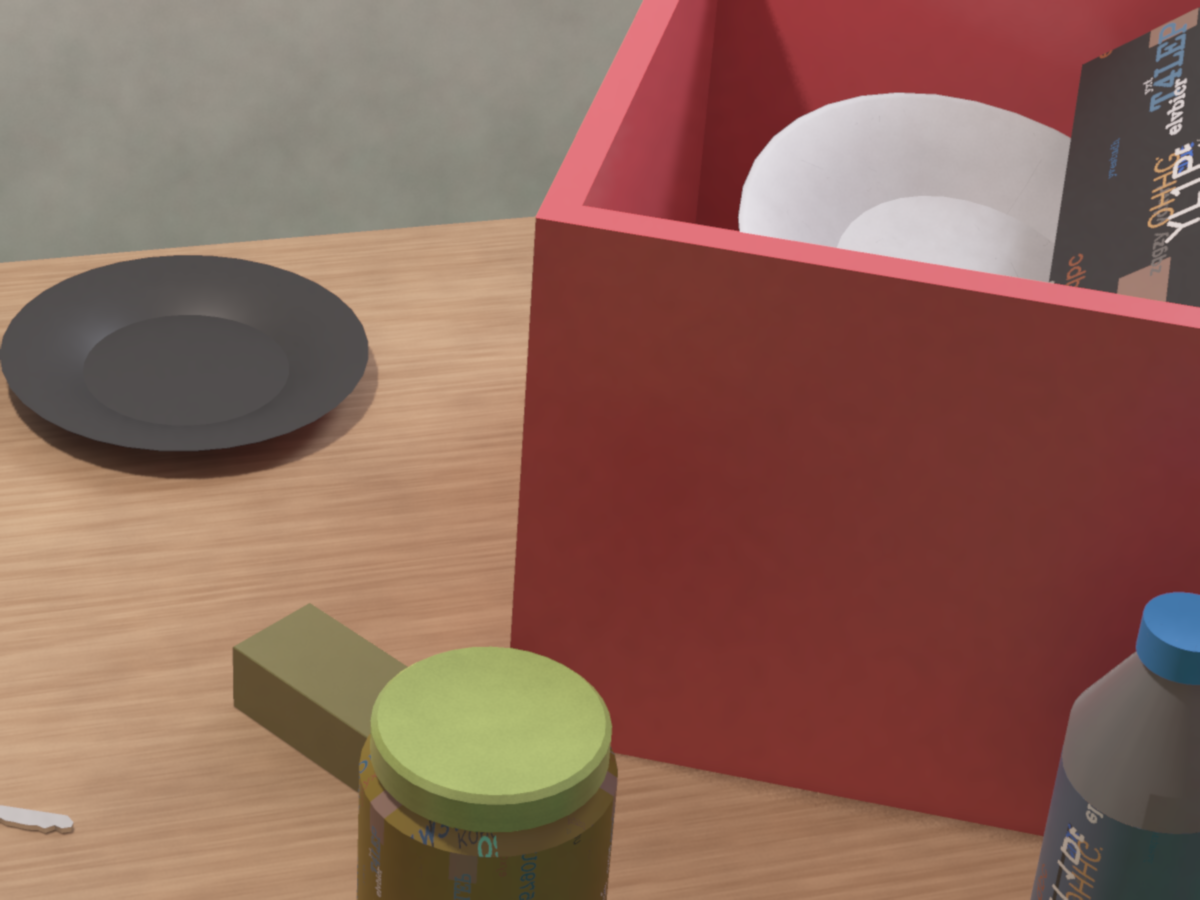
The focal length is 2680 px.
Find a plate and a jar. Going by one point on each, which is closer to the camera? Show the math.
Plate: at (184, 352), depth: about 119.2 cm
Jar: at (486, 782), depth: about 79.8 cm
Compare the depths: 79.8 < 119.2
Answer: jar
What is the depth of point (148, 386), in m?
1.168
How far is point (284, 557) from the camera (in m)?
1.079
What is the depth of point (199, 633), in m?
1.036
